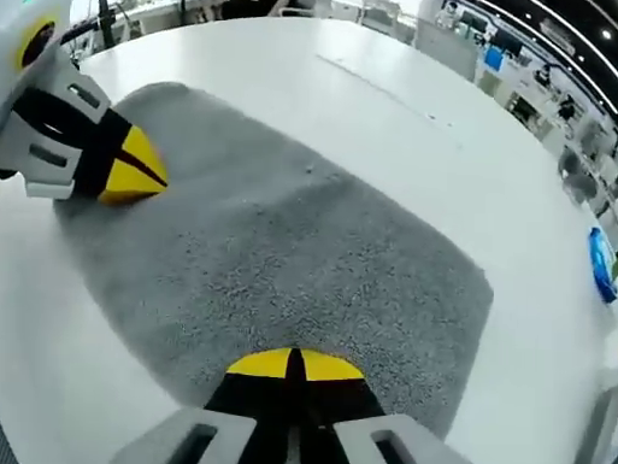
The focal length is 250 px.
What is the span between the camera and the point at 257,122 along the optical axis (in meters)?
0.207

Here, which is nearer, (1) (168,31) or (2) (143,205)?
(2) (143,205)

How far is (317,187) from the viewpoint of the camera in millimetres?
169

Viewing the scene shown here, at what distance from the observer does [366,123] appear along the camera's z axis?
0.266 m

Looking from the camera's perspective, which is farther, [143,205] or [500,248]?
[500,248]

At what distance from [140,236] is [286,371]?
0.114m

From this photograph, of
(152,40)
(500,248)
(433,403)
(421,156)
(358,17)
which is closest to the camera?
(433,403)

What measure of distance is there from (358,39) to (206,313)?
31.15 inches

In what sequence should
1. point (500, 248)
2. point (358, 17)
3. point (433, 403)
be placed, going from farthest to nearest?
1. point (358, 17)
2. point (500, 248)
3. point (433, 403)

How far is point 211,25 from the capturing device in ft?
1.642

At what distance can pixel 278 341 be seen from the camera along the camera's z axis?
115mm

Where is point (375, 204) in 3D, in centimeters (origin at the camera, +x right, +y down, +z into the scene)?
(4.7, -1.9, 17.5)

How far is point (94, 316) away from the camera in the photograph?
104 millimetres

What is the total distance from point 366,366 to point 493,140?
18.16 inches

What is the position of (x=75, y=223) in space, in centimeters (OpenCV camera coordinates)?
(-16.5, -0.6, 12.4)

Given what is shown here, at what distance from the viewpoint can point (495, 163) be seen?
304 millimetres

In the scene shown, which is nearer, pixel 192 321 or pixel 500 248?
pixel 192 321

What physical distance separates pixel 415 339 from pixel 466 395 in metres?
0.067

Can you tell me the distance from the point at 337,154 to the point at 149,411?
23.5cm

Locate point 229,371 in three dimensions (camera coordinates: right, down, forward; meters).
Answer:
(-0.028, 0.051, 0.080)

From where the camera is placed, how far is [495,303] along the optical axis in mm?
165

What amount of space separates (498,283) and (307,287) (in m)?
0.174

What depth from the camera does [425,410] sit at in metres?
0.105
